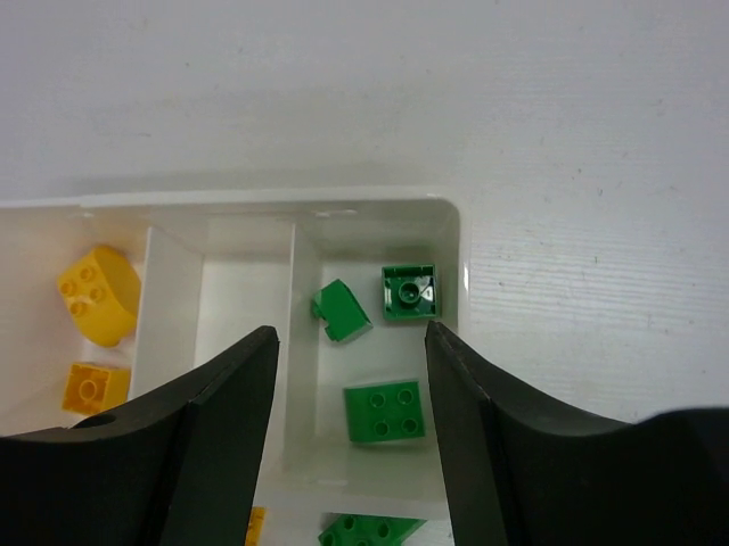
Question: left/right distance from the fingertips to the white rectangular plastic tray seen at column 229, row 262
I need it in centimeters. Round it.
Answer: From here, 9 cm to the left.

Question: How far must the fingertips go to be at the green brick seen at column 383, row 412 in centimeters? Round it.
Answer: Looks like 12 cm.

Question: How far is the white rectangular plastic tray from me, looking through this camera in centimeters? Round it.
Answer: It's roughly 31 cm from the lens.

